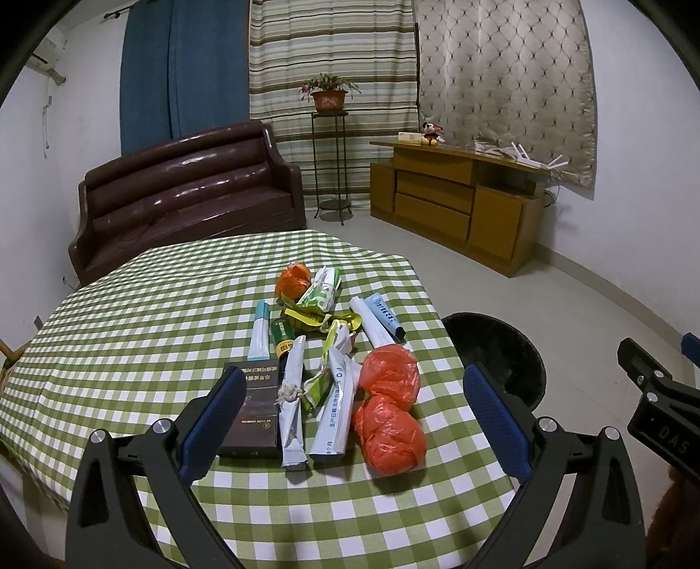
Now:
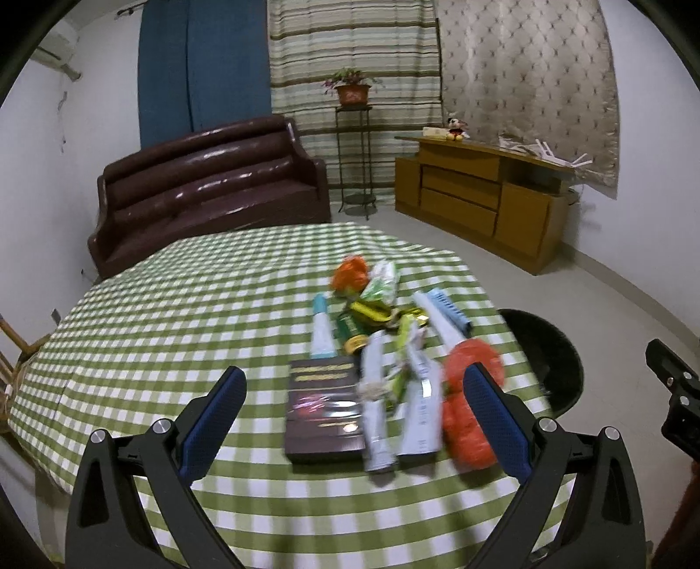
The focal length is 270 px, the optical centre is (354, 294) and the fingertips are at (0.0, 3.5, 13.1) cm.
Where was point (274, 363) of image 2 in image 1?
[216, 365]
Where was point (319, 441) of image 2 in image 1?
[241, 436]
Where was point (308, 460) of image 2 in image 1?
[233, 454]
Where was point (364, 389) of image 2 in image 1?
[282, 391]
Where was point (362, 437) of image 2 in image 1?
[276, 434]
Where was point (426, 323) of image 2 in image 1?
[358, 328]
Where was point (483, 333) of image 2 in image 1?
[418, 338]
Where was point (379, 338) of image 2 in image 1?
[302, 342]
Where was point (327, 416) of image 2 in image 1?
[249, 413]
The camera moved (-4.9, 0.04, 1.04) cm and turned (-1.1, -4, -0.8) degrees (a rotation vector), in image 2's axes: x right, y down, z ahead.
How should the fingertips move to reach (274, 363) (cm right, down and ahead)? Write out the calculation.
Same point in image 1: (216, 365)
Lens distortion: too large to triangulate
Depth ≈ 24.2 cm
Right of the camera ≈ -7.5 cm
Down from the camera ≈ 6.5 cm
Offset = (right, down, depth) − fingertips = (-7.5, 6.5, 24.2) − (0.0, 3.5, 13.1) = (-7.5, 3.0, 11.1) cm
Would closing now pinch that exact spot? no
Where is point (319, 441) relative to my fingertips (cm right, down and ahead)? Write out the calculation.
Same point in image 1: (241, 436)
Lens distortion: too large to triangulate
Depth ≈ 15.6 cm
Right of the camera ≈ -2.3 cm
Down from the camera ≈ 9.6 cm
Offset = (right, down, depth) − fingertips = (-2.3, 9.6, 15.6) − (0.0, 3.5, 13.1) = (-2.3, 6.1, 2.5) cm
Would closing now pinch that exact spot? no
